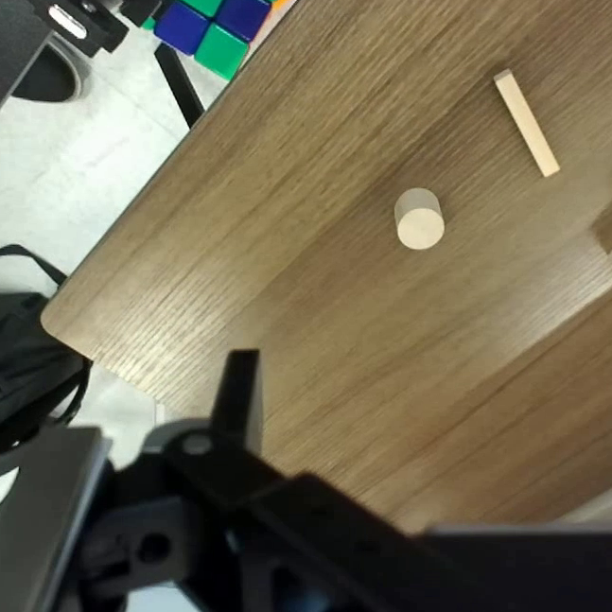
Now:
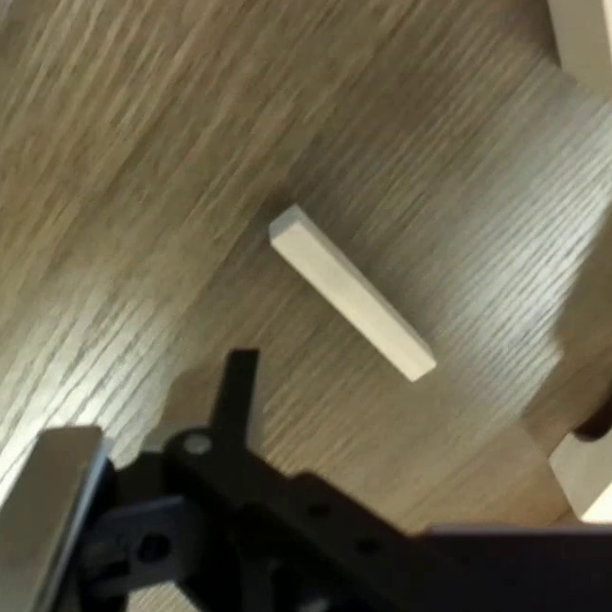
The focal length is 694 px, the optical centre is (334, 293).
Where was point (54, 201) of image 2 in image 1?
[400, 49]
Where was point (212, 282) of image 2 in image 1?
[457, 105]
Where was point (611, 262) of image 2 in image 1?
out of view
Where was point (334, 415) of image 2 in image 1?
[495, 199]
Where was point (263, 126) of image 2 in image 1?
[504, 26]
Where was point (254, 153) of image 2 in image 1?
[496, 40]
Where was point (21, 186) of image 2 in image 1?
[389, 39]
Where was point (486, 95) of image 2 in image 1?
[610, 27]
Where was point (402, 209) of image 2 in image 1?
[558, 81]
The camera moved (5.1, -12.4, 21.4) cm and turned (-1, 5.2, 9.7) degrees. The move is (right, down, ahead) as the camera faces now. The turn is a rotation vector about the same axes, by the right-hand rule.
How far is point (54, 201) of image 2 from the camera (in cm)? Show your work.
Same point in image 1: (400, 49)
Lens distortion: small
With the camera's turn undone = (400, 49) rotated by (1, -5.2, -9.7) degrees = (294, 33)
Disparity in x = 294 − 54 = 240 px
Pixels from centre = 294 − 334 = -40 px
Depth = (focal length × move right − pixels from centre × move ahead) ÷ disparity = (694 × 5.1 − (-40) × 21.4) ÷ 240 = (3539.4 − (-856)) ÷ 240 = 4395.4 ÷ 240 = 18.3 cm
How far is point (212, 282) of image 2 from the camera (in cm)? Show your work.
Same point in image 1: (457, 105)
Lens distortion: small
With the camera's turn undone = (457, 105) rotated by (1, -5.2, -9.7) degrees = (360, 81)
Disparity in y = 81 − 282 = -201 px
Pixels from centre = 81 − 293 = -212 px
Depth = (focal length × move down − pixels from centre × move ahead) ÷ disparity = (694 × (-12.4) − (-212) × 21.4) ÷ (-201) = (-8605.6 − (-4536.8)) ÷ (-201) = -4068.8 ÷ (-201) = 20.2 cm
